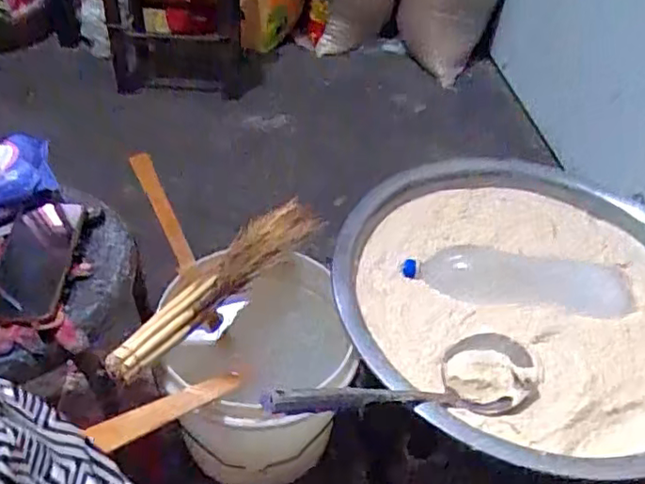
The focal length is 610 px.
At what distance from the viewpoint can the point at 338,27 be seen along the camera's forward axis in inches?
79.66

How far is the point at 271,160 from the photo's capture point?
159.3cm

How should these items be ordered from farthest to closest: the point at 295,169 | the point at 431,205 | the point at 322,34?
the point at 322,34 → the point at 295,169 → the point at 431,205

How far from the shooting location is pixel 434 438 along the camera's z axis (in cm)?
79.2

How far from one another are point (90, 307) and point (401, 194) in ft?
1.705

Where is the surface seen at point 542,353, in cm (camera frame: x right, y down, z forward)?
(28.1, 14.2, 78.4)

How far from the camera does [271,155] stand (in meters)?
1.599

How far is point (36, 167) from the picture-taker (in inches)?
29.83

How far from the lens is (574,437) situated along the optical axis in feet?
2.324

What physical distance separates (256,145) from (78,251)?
916 mm

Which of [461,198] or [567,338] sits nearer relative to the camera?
[567,338]

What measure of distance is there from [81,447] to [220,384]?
42.5cm

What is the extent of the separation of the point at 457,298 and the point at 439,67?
1258 millimetres

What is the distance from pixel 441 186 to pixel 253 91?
1057mm

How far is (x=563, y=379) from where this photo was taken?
2.498 ft

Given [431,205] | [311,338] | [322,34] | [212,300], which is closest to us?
[212,300]

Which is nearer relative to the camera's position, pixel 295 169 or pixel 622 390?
pixel 622 390

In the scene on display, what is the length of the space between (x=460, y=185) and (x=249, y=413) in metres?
0.546

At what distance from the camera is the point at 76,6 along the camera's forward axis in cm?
186.9

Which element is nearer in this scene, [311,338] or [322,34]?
[311,338]

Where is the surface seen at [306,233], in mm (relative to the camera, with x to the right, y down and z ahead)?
(-22, -12, 889)

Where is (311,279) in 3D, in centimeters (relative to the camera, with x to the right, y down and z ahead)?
(-1.5, 5.1, 84.4)

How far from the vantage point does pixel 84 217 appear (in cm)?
75.3
